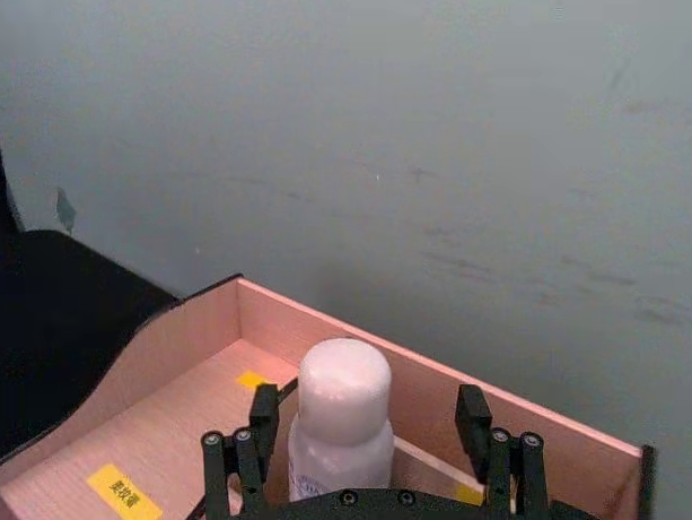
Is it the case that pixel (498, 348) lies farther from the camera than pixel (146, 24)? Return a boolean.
False
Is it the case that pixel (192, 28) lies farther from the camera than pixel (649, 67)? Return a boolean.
True
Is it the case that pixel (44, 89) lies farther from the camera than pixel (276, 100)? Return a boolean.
True
